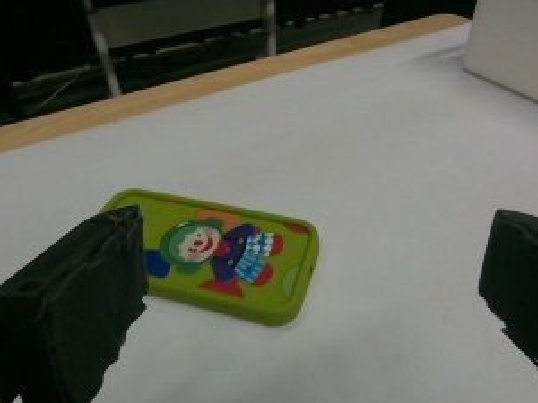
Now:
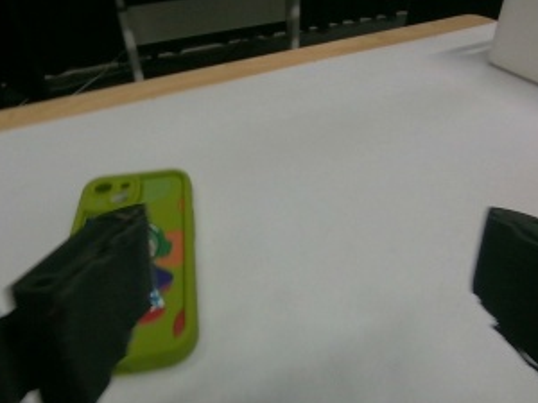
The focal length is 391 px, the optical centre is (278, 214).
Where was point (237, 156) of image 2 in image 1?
[205, 186]
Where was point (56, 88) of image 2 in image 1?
[27, 95]
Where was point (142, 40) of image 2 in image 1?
[114, 43]
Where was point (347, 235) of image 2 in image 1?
[321, 275]
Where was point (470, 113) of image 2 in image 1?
[447, 126]
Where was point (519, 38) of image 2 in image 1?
[493, 44]
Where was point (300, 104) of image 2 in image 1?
[271, 123]
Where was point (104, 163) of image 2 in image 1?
[62, 201]
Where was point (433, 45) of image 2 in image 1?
[407, 50]
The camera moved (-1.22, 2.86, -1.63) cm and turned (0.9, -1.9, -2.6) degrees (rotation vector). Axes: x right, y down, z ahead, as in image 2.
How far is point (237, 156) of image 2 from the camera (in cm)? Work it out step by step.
In image 1: (205, 186)
Lens distortion: small
Without the rotation = (205, 186) rotated by (-0.9, 1.9, 2.6) degrees = (220, 189)
Shift in y = 189 - 156 = 33 px
Pixels from centre = 189 - 214 = -25 px
Depth = (focal length * move down - pixels from centre * move ahead) / shift = (391 * 2.86 - (-25) * (-1.63)) / 33 = (1118.26 - 40.75) / 33 = 1077.51 / 33 = 32.7 cm
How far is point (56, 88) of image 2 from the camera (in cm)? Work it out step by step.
In image 1: (27, 95)
Lens distortion: small
Without the rotation = (27, 95) rotated by (-0.9, 1.9, 2.6) degrees = (51, 93)
Shift in x = 51 - 56 = -5 px, too small to triangulate
Estimated depth ≈ 181.0 cm
